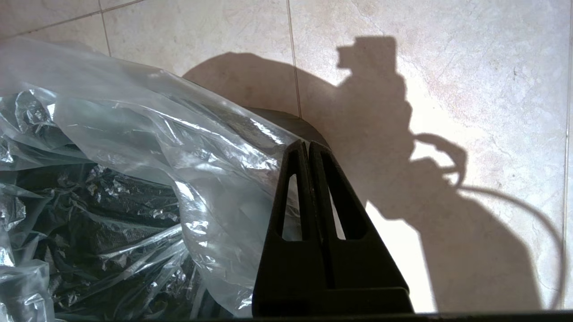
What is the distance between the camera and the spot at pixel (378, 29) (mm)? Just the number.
345
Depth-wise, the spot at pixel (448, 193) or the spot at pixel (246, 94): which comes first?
spot at pixel (448, 193)
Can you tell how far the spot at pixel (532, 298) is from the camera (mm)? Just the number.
352
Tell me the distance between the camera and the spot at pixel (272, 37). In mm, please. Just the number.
385
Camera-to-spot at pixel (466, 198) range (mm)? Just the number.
353
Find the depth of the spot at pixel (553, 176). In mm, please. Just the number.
322
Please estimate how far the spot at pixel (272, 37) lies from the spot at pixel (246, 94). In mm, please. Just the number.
85
